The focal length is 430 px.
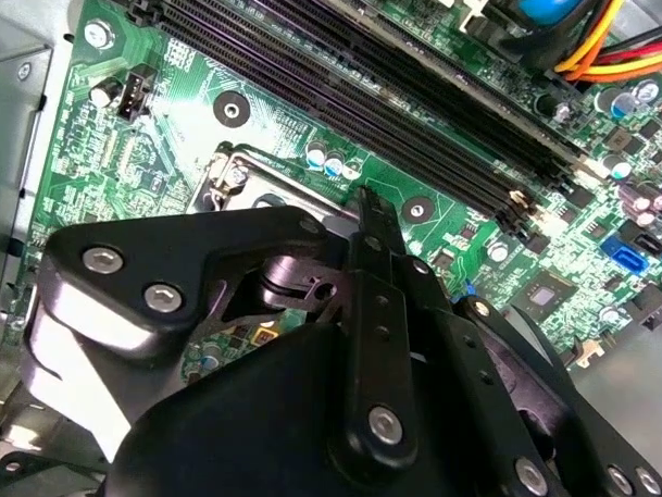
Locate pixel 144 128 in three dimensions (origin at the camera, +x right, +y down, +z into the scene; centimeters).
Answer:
(-6.3, -4.0, 14.4)

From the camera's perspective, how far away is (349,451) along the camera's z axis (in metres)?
0.061

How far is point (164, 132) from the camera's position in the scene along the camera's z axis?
145 millimetres

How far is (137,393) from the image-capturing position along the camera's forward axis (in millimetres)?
68

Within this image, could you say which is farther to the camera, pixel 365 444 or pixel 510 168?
pixel 510 168

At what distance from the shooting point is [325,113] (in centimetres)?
13.7

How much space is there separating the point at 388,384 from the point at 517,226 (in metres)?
0.098

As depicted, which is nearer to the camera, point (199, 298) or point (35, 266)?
point (199, 298)

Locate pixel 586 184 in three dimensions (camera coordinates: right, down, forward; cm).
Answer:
(8.1, -2.0, 13.4)

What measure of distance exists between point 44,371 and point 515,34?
14.0cm

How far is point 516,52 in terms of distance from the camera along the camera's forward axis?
112 mm

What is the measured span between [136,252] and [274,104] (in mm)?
81

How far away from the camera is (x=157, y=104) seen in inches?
5.52

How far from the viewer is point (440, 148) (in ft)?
0.473

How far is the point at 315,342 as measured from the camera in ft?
0.279

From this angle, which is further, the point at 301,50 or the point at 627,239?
the point at 627,239

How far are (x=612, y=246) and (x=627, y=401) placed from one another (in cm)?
8.9

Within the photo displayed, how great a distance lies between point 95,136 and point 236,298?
8.2 centimetres

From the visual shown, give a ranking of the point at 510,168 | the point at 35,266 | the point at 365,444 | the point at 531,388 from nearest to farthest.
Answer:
the point at 365,444 < the point at 531,388 < the point at 510,168 < the point at 35,266

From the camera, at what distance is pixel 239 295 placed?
11.4 cm

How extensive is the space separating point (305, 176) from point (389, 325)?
8.0 cm

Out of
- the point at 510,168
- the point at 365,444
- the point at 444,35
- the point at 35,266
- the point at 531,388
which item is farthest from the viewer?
the point at 35,266

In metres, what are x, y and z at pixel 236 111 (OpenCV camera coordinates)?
(-0.031, -0.045, 0.141)
